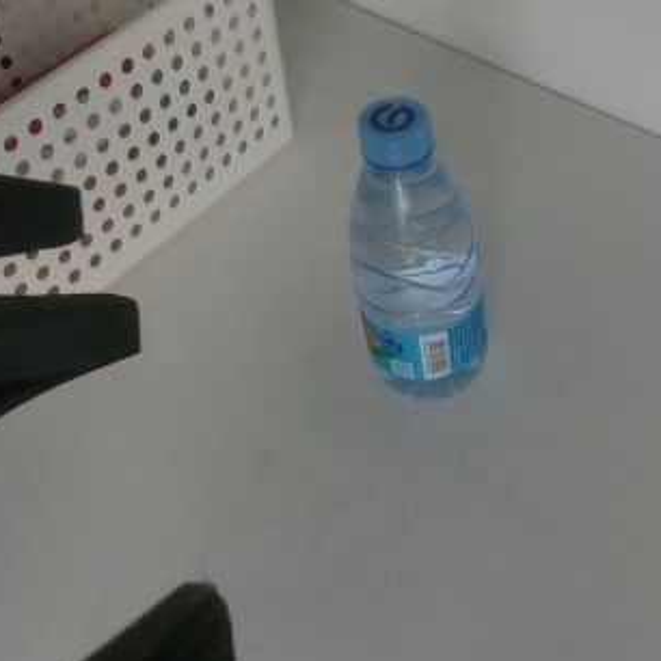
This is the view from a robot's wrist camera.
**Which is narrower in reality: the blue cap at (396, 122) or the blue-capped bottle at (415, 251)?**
The blue cap.

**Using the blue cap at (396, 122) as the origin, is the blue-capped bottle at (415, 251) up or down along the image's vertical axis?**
Down.

